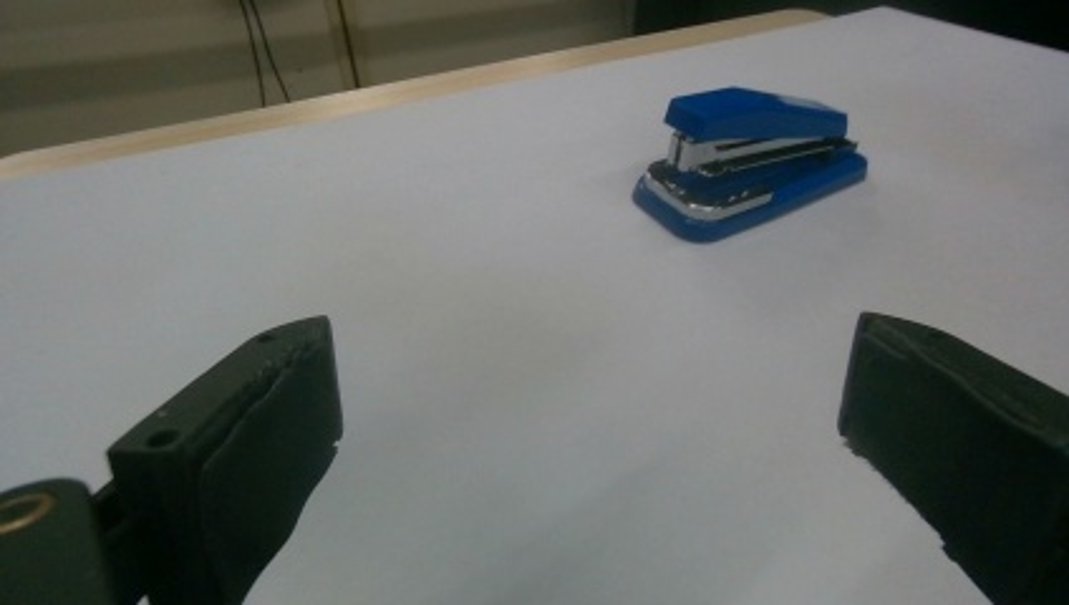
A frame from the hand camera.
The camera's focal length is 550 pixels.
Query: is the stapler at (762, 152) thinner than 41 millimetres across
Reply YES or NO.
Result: NO
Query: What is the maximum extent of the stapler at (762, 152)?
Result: 117 millimetres or so.
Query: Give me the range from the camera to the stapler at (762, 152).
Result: The depth is 278 millimetres.
